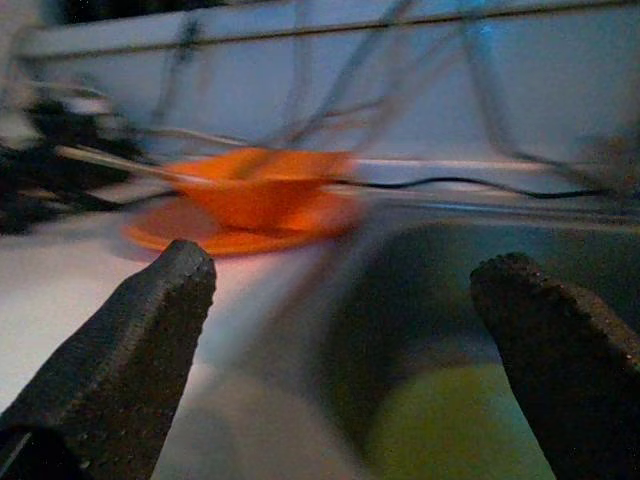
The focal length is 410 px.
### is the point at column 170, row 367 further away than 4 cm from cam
yes

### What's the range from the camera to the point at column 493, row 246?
41.7 cm

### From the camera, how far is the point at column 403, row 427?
35.4 cm

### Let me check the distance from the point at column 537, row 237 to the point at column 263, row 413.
34.5 cm

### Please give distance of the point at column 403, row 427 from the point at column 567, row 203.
29.7 cm

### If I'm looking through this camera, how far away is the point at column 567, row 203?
43.7 cm

